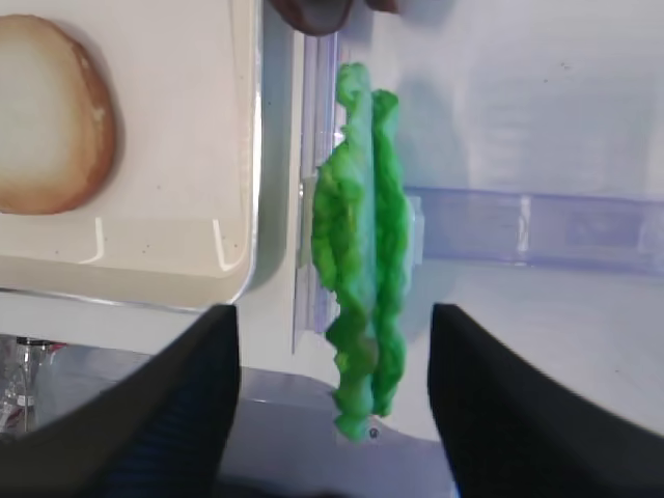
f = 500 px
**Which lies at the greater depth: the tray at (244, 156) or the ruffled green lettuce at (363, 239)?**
The tray

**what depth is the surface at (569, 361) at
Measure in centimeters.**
About 24.2 centimeters

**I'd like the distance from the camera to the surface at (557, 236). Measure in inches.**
About 9.1 inches

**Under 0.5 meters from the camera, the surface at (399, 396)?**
Yes

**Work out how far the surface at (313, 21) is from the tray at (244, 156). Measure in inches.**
About 3.4 inches

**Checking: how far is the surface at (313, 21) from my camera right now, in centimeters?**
About 17.9 centimeters

